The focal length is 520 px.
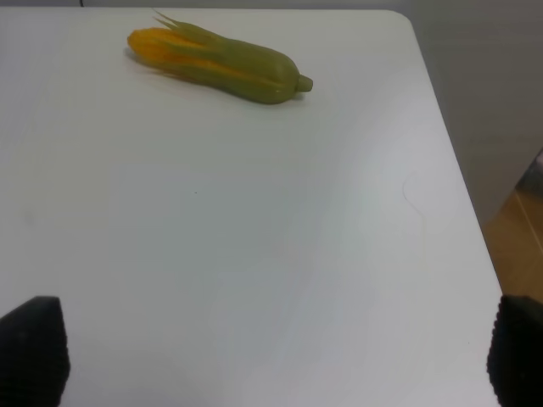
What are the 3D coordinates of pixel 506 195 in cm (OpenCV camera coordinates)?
(49.6, -1.9, 110.8)

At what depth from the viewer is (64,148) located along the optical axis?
47.7 cm

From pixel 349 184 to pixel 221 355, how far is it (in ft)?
0.622

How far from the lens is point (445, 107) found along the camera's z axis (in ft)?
2.853

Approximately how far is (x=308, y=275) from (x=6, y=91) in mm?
365

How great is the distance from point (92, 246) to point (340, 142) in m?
0.241

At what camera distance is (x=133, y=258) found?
1.323ft

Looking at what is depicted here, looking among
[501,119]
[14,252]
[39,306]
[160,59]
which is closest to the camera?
[39,306]

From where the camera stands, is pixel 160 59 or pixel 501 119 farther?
pixel 501 119

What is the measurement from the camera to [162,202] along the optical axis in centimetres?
43.9

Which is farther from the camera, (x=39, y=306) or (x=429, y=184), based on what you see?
(x=429, y=184)

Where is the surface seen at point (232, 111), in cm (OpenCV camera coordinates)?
(-4.0, -9.3, 51.7)

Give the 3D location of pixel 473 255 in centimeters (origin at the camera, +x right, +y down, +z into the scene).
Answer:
(15.9, 4.1, 41.2)

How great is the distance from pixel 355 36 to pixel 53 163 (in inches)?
14.21

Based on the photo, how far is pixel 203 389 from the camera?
34.1 centimetres

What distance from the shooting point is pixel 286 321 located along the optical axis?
37.2cm

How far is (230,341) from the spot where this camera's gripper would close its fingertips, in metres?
0.253

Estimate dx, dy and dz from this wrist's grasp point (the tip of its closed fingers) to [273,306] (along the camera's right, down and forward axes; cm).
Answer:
(-0.2, 4.5, 25.9)

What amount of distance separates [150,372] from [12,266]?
14.2 cm

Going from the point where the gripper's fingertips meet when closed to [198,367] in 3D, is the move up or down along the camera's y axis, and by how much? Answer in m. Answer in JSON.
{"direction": "down", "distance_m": 0.080}

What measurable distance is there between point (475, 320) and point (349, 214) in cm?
12.6

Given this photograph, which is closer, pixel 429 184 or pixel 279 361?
pixel 279 361

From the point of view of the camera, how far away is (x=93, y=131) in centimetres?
49.2

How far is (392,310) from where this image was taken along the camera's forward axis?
0.379 m

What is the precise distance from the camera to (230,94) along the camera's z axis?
53.3 cm

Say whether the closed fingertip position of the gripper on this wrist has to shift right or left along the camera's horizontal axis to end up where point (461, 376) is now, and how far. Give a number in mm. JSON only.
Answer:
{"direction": "right", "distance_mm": 124}

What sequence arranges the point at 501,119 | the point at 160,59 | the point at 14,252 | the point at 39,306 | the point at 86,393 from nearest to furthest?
1. the point at 39,306
2. the point at 86,393
3. the point at 14,252
4. the point at 160,59
5. the point at 501,119
